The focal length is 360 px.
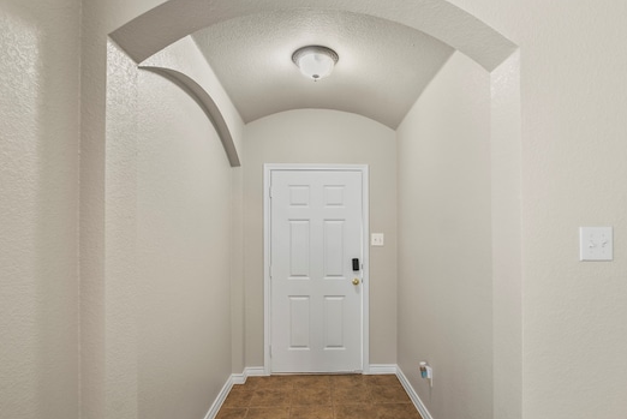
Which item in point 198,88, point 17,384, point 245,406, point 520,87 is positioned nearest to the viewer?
point 17,384

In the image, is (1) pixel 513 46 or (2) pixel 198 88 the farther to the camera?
(2) pixel 198 88

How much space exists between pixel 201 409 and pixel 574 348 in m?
2.07

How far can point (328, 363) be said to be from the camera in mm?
3181

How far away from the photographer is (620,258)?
1147mm

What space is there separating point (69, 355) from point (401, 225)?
248cm

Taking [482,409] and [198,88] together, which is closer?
[482,409]

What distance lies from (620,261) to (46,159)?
6.12ft

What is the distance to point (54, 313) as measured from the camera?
1.14 meters

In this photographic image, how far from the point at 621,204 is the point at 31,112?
73.2 inches

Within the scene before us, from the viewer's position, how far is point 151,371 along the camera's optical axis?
1.58m

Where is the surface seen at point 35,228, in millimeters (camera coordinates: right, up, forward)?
(-789, -58, 1082)

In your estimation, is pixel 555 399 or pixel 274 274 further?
pixel 274 274

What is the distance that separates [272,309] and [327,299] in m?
0.50

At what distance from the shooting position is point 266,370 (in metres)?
3.17

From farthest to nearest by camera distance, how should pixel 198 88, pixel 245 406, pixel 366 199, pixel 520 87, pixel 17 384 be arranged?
pixel 366 199 → pixel 245 406 → pixel 198 88 → pixel 520 87 → pixel 17 384

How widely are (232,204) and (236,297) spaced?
2.61 ft

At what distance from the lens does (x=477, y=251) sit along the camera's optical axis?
5.39 ft

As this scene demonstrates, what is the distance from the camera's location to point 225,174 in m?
2.95

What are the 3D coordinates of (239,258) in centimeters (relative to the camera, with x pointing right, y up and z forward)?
(-63, -43, 316)

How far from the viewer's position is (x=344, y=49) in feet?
7.10

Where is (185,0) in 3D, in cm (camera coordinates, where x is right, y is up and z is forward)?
(-42, 69, 126)

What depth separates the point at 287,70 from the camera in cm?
247
